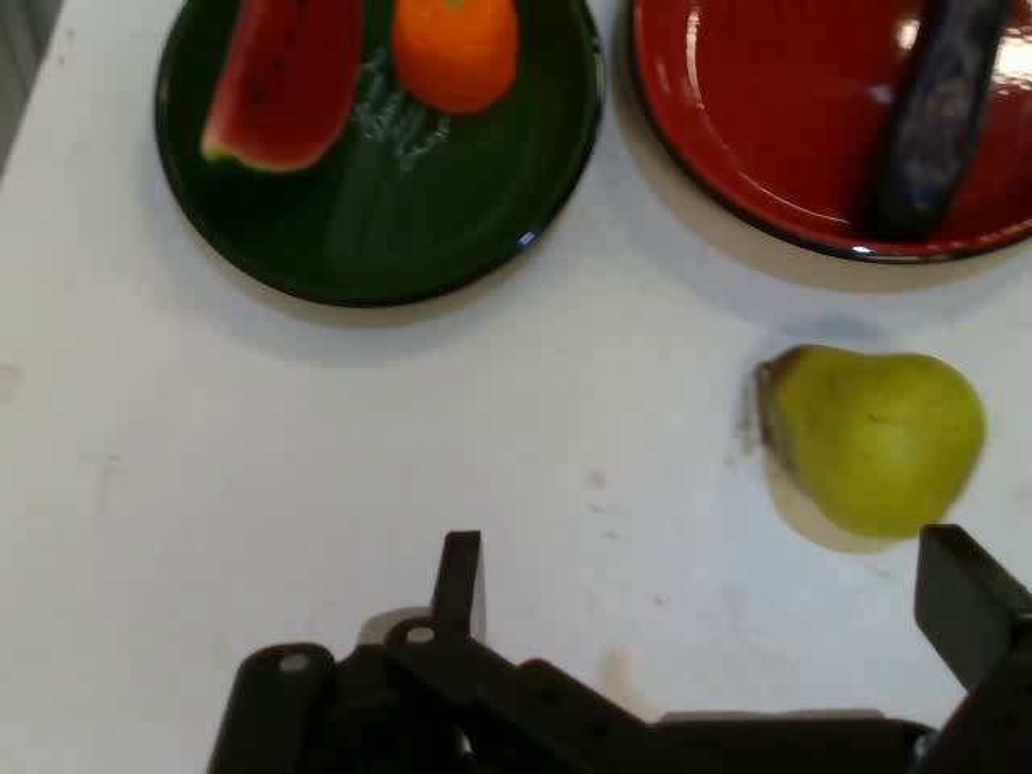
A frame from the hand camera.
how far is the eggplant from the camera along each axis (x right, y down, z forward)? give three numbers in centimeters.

[18.8, -12.2, 44.1]

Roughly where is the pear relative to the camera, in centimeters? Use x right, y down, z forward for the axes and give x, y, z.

[13.9, 2.0, 38.5]

